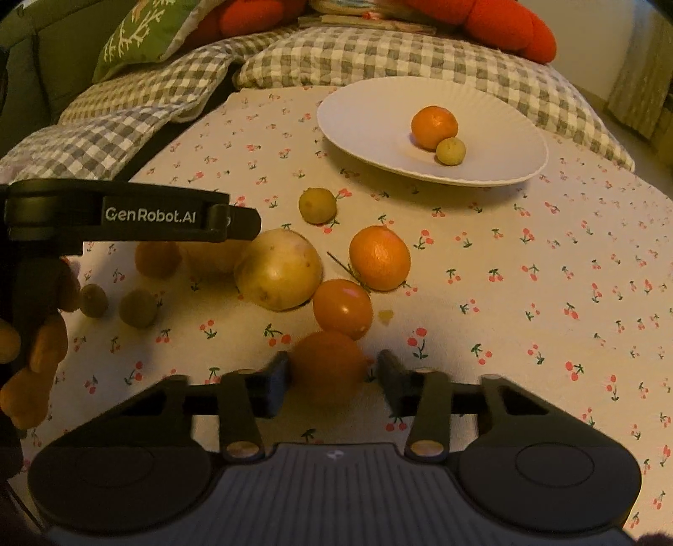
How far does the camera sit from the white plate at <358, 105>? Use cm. Its depth is about 27.8 centimeters.
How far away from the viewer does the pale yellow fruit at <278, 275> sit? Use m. The pale yellow fruit at <278, 275> sits about 0.168 meters away.
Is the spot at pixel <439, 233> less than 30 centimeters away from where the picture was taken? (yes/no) Yes
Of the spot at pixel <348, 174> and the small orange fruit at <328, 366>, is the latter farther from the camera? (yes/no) No
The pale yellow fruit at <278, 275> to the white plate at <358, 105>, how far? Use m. About 0.214 meters, straight-line.
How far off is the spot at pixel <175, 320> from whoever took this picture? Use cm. Approximately 18.7 centimeters.
